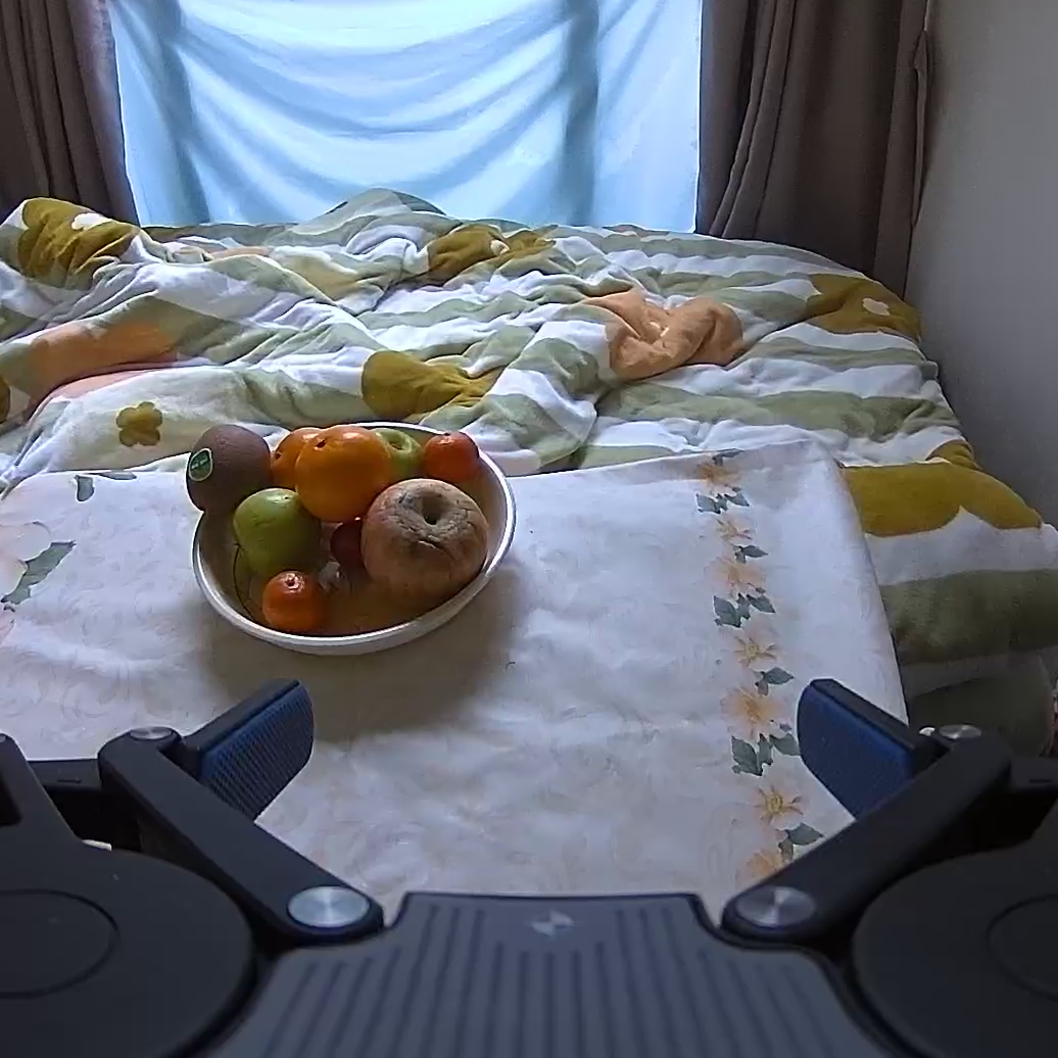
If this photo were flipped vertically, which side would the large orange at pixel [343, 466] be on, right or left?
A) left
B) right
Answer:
A) left
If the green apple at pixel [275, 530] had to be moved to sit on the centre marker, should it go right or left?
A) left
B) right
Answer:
B) right
